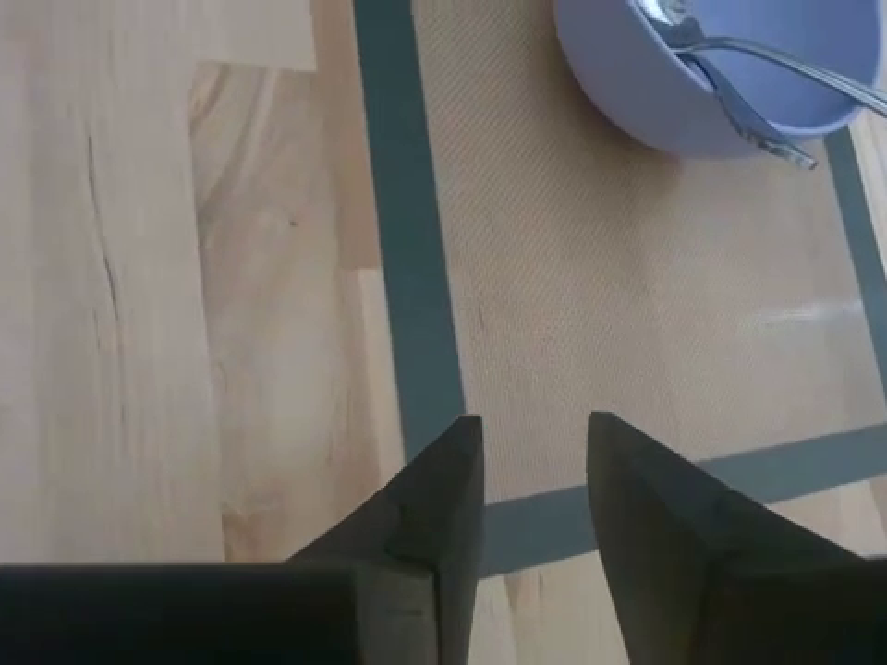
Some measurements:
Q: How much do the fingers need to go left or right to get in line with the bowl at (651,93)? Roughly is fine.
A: 5 cm right
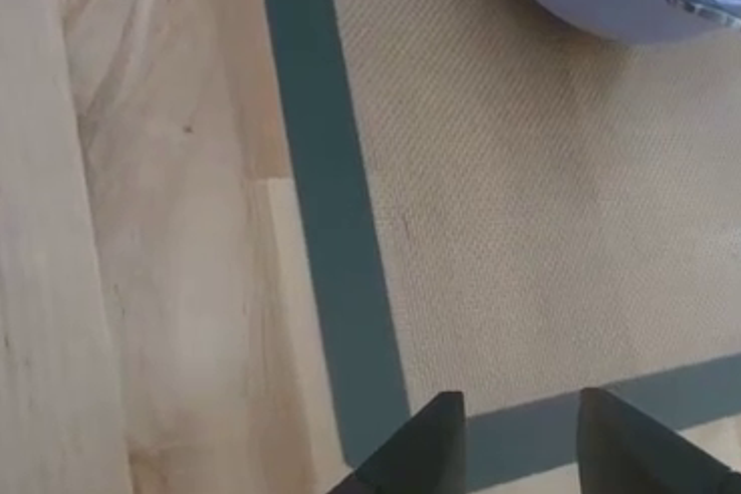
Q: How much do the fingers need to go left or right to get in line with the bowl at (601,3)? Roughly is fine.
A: 4 cm right
